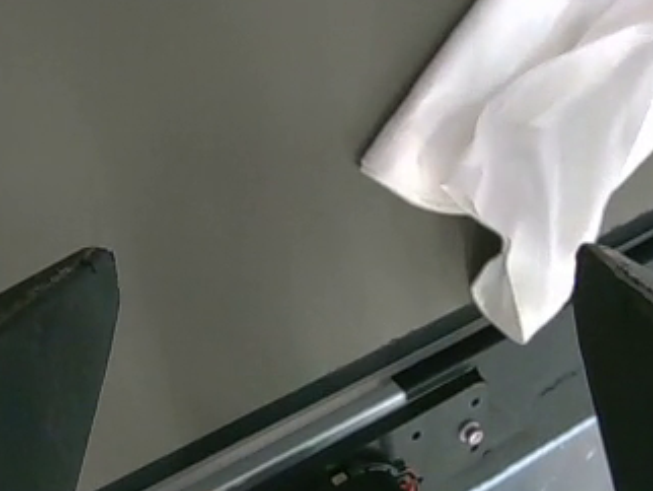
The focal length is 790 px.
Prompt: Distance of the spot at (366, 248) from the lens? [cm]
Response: around 35.6cm

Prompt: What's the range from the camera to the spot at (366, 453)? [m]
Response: around 0.427m

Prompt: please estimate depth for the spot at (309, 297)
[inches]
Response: around 14.0in

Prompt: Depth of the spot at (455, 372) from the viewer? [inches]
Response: around 17.5in

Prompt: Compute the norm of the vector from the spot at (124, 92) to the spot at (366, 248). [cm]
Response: around 14.0cm

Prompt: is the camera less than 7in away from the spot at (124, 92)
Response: no

